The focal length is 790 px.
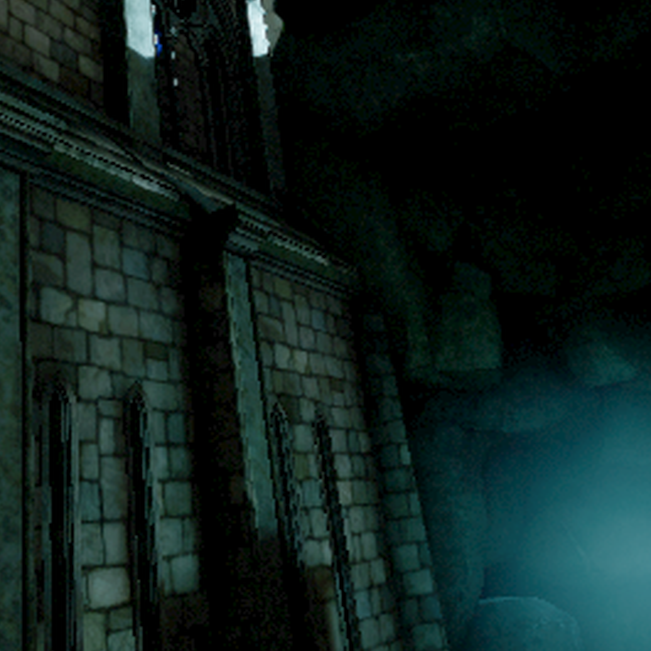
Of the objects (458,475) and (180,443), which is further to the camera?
(458,475)

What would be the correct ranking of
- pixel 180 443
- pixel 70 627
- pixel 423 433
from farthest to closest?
pixel 423 433 → pixel 180 443 → pixel 70 627

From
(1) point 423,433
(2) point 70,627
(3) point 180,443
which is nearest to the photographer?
(2) point 70,627

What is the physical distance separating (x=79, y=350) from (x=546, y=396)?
9.26 m

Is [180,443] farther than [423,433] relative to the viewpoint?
No

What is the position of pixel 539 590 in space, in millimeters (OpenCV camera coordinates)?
(4608, 5603, 18288)

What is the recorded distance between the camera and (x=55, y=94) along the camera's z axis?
27.7 feet

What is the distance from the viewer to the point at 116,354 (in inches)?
297

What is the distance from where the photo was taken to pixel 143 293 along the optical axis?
318 inches

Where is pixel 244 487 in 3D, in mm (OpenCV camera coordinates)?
(-800, 1505, 7869)

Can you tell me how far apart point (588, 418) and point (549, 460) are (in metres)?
1.25

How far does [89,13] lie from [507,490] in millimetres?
10786

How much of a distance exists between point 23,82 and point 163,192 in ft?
6.23

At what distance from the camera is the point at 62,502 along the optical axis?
6.68 metres

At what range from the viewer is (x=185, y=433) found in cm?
815

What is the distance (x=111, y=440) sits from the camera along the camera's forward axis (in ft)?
23.7

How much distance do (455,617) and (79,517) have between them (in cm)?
756

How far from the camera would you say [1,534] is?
5413mm

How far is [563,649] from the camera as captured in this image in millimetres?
16728

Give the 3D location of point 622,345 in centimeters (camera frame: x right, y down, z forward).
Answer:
(475, 22, 1296)

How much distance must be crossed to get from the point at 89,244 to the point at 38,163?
1.41 m

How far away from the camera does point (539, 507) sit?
55.1 ft
